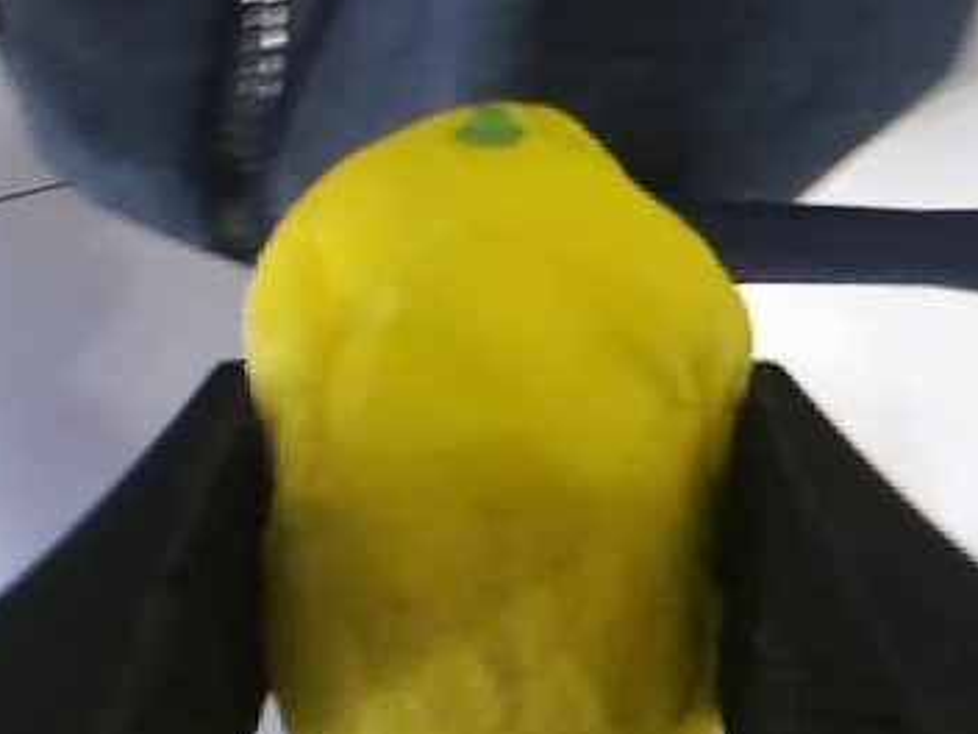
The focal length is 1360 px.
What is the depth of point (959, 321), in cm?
32.6
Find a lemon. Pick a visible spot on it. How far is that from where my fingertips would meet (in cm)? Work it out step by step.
Where the fingertips would meet: at (493, 455), depth ≈ 12.1 cm
Lemon: at (498, 496), depth ≈ 10.1 cm
Forward = object depth - fingertip depth = 10.1 - 12.1 = -2.0 cm
Right of the fingertips ≈ 0.1 cm
Down from the fingertips ≈ -0.1 cm
Straight-line distance = sqrt(forward^2 + right^2 + down^2) = sqrt((-2.0)^2 + 0.1^2 + (-0.1)^2) = 2.0 cm
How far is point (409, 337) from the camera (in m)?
0.104
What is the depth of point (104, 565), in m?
0.087
